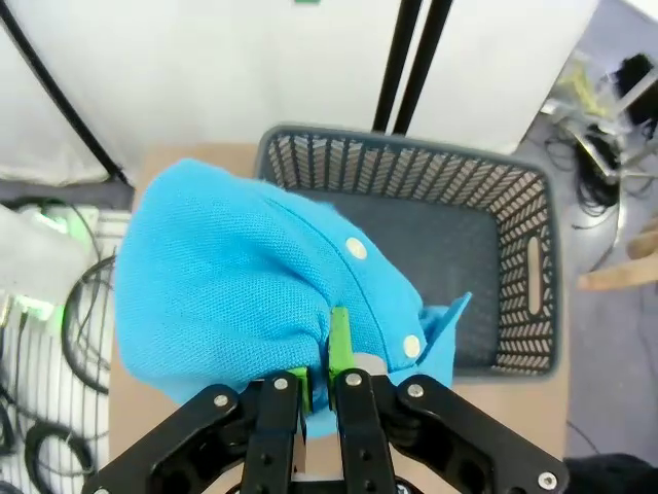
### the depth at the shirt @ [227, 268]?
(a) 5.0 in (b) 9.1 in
(a)

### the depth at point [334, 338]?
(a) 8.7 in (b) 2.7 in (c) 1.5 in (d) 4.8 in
(d)

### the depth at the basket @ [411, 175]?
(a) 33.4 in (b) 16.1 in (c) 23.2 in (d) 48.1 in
(b)

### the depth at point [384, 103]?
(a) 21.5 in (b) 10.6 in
(a)

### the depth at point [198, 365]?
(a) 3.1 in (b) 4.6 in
(b)

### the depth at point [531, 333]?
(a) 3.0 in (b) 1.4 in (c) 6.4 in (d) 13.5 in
(d)

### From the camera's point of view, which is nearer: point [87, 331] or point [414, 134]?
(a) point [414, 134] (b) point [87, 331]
(b)

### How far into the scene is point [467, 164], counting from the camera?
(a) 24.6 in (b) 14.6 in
(b)

